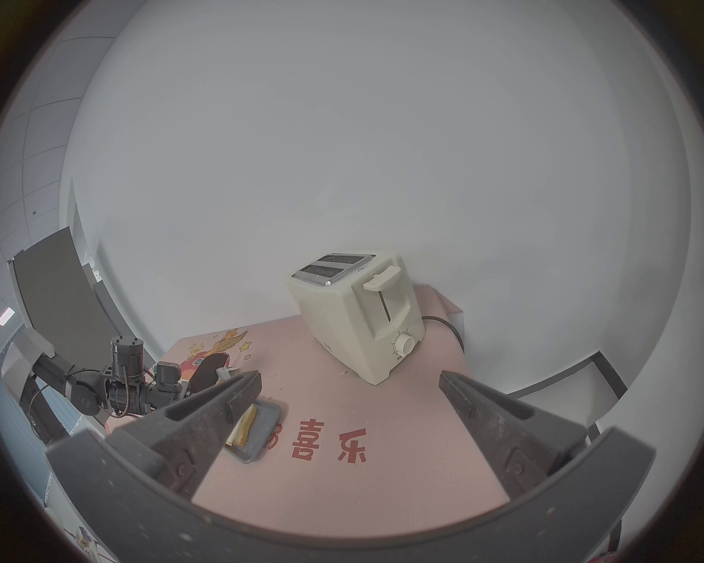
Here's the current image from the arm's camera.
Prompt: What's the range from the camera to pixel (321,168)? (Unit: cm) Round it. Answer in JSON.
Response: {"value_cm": 37}

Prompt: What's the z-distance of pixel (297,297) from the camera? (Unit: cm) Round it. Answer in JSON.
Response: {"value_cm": 34}

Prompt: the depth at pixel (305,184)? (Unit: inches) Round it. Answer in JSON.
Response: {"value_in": 15}

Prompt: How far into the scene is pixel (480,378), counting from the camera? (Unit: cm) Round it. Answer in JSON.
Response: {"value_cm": 57}

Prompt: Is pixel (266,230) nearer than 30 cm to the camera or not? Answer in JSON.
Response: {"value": false}

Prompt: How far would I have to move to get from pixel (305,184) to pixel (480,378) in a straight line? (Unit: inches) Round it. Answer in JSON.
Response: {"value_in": 33}

